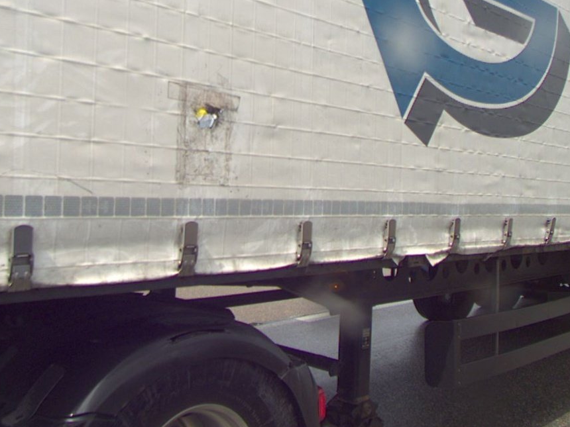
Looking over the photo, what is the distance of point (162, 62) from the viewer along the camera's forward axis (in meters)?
1.72

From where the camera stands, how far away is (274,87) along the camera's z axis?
225cm

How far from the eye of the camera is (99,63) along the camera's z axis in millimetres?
1565

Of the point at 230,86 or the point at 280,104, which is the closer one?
the point at 230,86

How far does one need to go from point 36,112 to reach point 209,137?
1.84ft

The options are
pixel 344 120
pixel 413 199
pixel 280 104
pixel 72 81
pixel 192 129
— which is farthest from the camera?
pixel 413 199

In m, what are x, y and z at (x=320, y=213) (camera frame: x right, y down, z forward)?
(0.12, 0.00, 2.33)

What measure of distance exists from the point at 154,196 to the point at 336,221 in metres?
0.96

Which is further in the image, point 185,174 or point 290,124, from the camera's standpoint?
point 290,124

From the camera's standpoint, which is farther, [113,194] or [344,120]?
[344,120]

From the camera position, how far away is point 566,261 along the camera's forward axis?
6.14 meters

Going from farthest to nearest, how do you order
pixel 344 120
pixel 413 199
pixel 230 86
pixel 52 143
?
1. pixel 413 199
2. pixel 344 120
3. pixel 230 86
4. pixel 52 143

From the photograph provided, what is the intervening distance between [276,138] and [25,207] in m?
0.88

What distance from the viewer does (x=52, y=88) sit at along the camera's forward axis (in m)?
1.66

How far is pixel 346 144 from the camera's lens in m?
2.58

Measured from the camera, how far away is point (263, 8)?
2057mm

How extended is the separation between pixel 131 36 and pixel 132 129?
0.85 ft

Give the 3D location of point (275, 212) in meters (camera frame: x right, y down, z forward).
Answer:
(-0.04, 0.00, 2.23)

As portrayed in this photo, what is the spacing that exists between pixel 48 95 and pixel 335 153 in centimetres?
123

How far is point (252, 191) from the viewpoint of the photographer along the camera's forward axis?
221 centimetres

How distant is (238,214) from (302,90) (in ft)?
1.51

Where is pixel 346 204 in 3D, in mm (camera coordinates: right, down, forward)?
(223, -35, 2523)

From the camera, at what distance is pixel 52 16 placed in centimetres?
152
